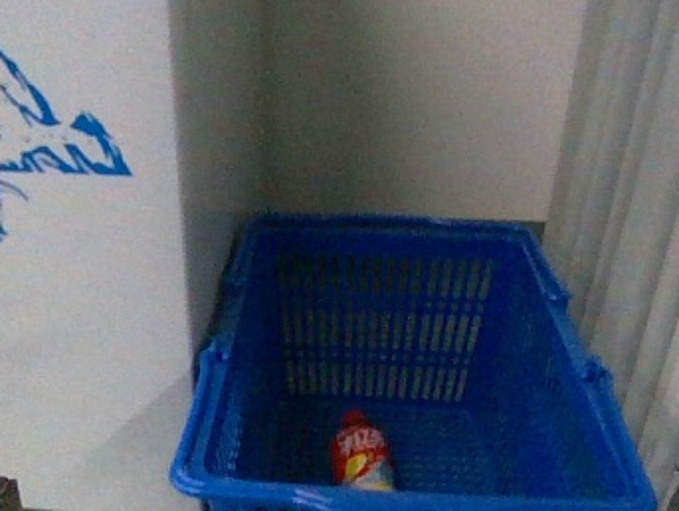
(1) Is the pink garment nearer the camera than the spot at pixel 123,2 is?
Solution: Not in the image.
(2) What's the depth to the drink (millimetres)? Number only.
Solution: 825
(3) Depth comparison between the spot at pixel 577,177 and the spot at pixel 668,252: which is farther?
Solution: spot at pixel 577,177
